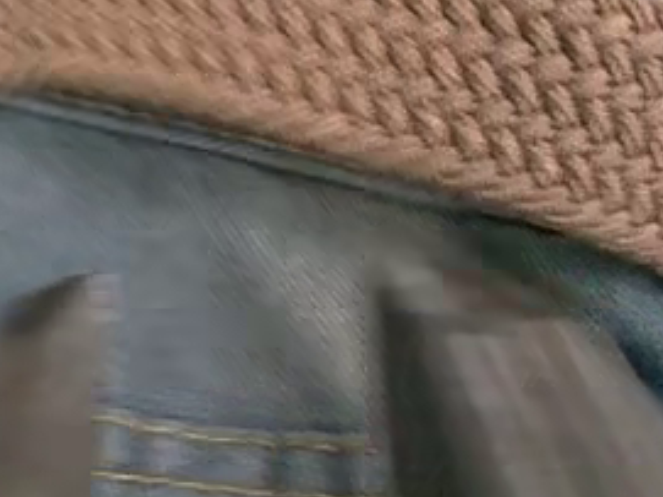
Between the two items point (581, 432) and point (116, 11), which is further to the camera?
point (116, 11)

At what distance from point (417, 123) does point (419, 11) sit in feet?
0.039

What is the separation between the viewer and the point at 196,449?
108mm

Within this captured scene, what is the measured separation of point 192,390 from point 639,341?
0.049 metres

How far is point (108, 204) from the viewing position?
11.4 cm

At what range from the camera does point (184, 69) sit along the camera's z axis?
10.9cm

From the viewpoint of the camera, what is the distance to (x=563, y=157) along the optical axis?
10.5cm

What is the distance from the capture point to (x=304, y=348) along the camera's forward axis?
0.110 metres

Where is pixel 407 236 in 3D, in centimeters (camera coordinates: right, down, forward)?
(0.8, -0.1, 11.0)

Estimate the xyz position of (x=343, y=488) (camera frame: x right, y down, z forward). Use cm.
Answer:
(0.1, 2.6, 10.4)

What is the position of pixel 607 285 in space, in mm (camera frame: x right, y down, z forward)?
(29, 4, 107)

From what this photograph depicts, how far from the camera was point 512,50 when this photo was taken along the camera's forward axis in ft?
0.343

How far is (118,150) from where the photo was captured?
0.116 metres

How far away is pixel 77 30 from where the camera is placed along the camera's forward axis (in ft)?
0.366

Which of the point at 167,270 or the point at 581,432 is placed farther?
the point at 167,270

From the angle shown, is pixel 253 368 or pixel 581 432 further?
pixel 253 368

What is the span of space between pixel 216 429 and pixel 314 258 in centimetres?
2.3

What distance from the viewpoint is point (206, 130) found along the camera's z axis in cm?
11.3

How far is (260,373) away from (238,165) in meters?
0.025

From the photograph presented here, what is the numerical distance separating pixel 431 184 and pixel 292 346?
0.024 metres
